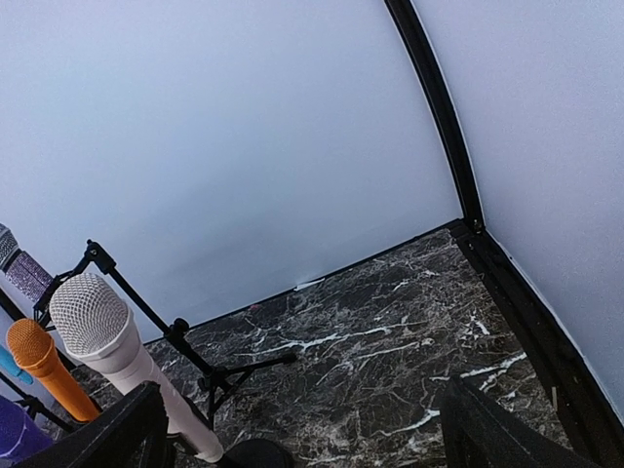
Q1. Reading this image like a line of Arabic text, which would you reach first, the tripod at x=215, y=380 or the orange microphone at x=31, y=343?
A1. the tripod

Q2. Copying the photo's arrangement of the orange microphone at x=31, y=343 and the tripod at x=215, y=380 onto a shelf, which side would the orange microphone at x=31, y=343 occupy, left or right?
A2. left

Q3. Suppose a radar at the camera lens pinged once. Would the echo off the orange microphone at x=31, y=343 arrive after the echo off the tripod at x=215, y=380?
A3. no

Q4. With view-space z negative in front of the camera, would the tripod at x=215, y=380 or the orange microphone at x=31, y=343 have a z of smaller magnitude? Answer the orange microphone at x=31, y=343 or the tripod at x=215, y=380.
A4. the orange microphone

